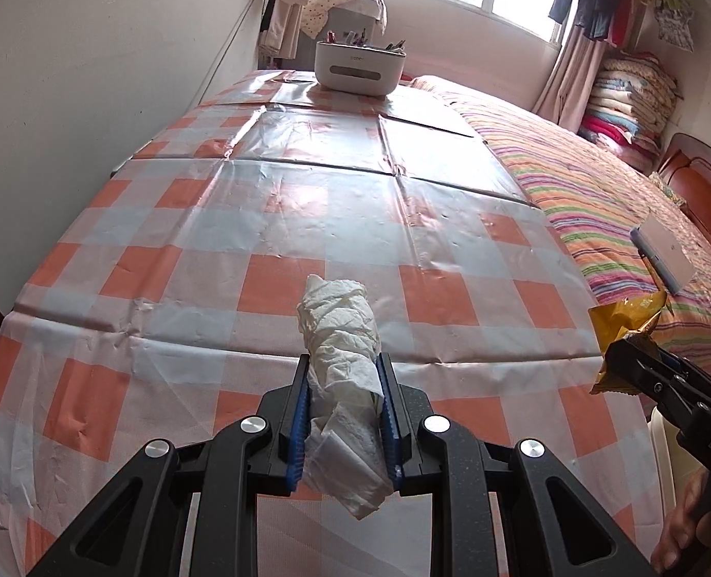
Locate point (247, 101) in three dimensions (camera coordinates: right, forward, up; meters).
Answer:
(-0.200, 0.499, 0.355)

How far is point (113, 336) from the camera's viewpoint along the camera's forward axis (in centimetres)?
15.7

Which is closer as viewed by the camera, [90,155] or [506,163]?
[90,155]

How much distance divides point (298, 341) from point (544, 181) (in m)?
0.539

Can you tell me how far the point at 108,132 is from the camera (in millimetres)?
421

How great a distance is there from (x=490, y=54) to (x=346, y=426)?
2912 millimetres

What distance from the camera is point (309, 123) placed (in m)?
0.445

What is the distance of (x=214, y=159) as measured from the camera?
324 millimetres

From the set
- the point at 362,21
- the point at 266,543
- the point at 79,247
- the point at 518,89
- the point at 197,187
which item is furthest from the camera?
the point at 518,89

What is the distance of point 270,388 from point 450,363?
0.111 meters

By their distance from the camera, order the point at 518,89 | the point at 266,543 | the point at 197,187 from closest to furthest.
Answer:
the point at 266,543 < the point at 197,187 < the point at 518,89

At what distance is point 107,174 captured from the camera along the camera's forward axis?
456 millimetres

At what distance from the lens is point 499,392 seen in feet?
0.598

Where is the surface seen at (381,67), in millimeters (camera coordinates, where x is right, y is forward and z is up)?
(62, 566, 479)

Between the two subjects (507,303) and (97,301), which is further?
(507,303)

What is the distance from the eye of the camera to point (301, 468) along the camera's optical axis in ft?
0.249

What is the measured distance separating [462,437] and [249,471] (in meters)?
0.055

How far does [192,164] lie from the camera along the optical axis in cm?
30.9

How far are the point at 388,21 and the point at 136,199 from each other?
2545 mm

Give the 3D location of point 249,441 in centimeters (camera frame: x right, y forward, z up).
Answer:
(-2.7, 7.0, -3.9)

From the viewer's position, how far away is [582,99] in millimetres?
1774

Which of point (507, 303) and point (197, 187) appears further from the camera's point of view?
point (197, 187)

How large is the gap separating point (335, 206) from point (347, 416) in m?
0.234
